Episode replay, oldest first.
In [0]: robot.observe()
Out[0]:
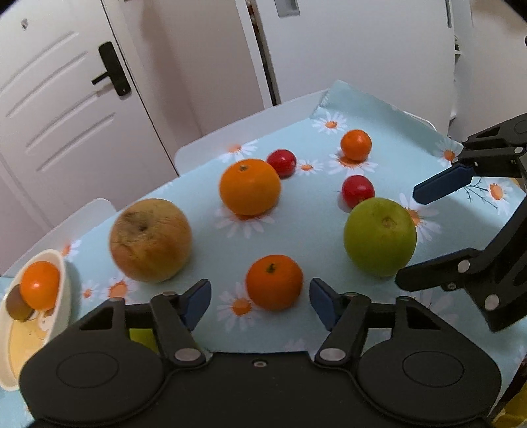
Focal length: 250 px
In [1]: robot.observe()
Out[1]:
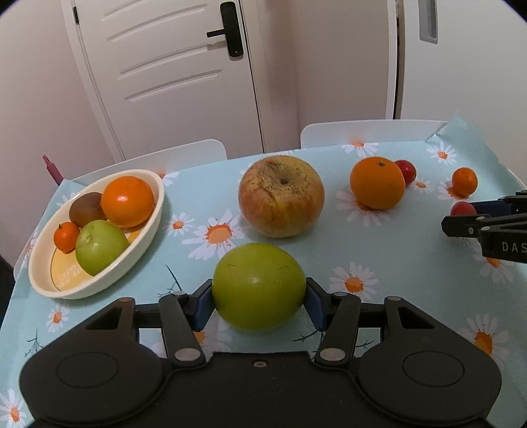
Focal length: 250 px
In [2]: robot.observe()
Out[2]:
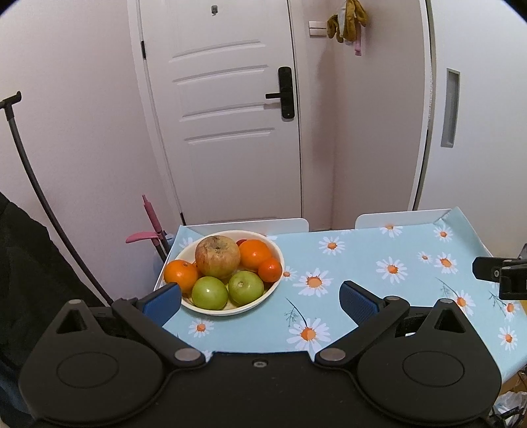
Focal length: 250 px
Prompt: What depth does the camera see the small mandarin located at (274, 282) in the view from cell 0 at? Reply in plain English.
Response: The scene depth at the small mandarin located at (274, 282) in the view from cell 0 is 151 mm.

